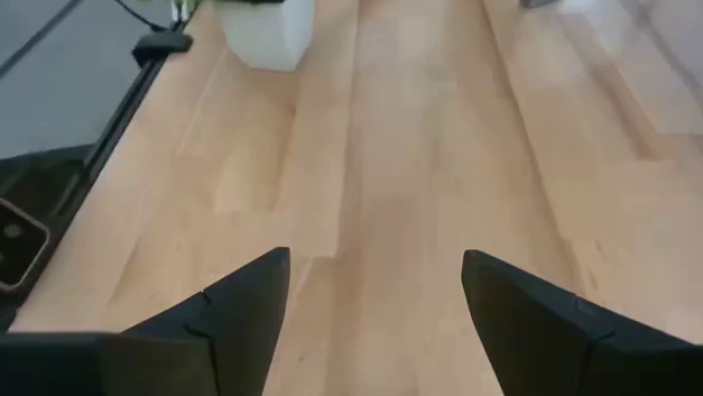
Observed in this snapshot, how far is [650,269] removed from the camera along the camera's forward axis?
0.209m

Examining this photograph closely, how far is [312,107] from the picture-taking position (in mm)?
313

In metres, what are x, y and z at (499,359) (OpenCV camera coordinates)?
(0.036, 0.039, 0.087)

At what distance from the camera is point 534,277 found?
3.32 inches

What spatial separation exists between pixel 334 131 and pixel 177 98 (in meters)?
0.157

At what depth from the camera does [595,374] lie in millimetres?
58

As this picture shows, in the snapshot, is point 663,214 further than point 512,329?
Yes

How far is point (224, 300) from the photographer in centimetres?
7.0

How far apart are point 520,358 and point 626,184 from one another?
0.227 m

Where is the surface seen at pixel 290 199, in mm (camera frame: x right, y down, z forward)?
(-43, 1, 257)

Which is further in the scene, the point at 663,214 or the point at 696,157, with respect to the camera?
the point at 696,157

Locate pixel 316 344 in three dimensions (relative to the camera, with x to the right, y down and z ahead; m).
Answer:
(-0.019, 0.080, 0.198)

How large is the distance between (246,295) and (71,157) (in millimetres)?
308

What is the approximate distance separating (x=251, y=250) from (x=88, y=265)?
0.110 metres

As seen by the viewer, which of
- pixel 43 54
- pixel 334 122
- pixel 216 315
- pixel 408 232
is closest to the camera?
pixel 216 315

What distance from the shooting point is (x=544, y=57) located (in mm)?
331

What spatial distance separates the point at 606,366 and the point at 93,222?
0.301 meters

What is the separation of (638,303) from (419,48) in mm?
269

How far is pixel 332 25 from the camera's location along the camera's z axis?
39.0 centimetres

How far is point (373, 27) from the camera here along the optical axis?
381 mm

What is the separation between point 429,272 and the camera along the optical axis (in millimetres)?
218

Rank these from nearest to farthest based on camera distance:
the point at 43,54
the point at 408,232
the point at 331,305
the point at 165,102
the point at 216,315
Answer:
the point at 216,315, the point at 331,305, the point at 408,232, the point at 165,102, the point at 43,54
